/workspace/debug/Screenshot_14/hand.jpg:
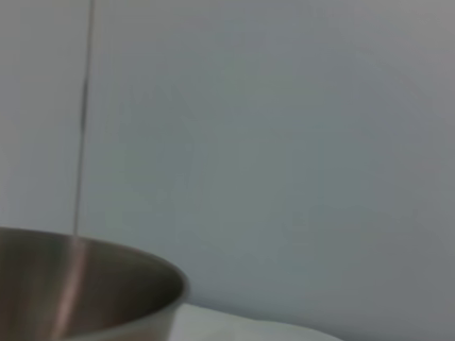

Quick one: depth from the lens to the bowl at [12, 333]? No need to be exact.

35 centimeters

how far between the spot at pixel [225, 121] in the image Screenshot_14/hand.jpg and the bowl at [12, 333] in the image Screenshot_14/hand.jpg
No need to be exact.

30 centimeters

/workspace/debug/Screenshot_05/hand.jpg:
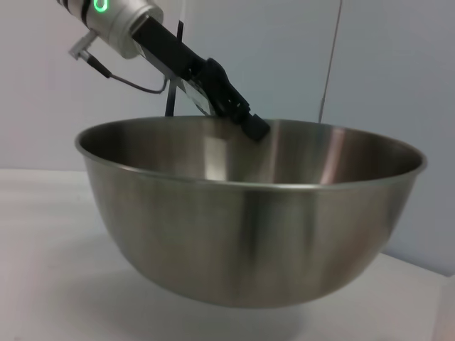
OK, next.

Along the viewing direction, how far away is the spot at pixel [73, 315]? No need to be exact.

29 centimeters

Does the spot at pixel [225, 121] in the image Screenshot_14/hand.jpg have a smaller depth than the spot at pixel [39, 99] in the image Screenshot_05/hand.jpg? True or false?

true

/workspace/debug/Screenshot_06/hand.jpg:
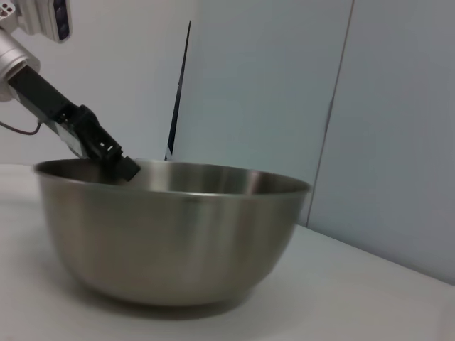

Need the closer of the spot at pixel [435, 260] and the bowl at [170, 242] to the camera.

the bowl at [170, 242]

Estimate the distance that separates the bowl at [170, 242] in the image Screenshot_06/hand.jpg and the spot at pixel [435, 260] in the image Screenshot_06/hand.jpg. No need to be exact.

41 centimeters

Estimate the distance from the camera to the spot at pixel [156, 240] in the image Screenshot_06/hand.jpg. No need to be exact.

28 centimeters

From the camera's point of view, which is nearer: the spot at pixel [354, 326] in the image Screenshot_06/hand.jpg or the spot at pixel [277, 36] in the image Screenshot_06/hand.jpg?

the spot at pixel [354, 326] in the image Screenshot_06/hand.jpg

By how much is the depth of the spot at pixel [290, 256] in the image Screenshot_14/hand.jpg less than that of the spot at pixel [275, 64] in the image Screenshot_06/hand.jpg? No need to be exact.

19 centimeters

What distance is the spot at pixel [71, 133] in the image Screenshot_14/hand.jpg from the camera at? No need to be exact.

68 centimeters

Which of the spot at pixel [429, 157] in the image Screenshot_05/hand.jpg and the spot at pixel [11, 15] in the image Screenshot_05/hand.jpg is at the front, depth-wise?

the spot at pixel [429, 157] in the image Screenshot_05/hand.jpg

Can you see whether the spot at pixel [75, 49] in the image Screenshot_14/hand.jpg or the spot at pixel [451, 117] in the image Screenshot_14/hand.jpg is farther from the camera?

the spot at pixel [75, 49] in the image Screenshot_14/hand.jpg

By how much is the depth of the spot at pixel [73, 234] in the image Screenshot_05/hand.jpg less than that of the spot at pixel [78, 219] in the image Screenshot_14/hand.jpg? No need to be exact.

23 centimeters

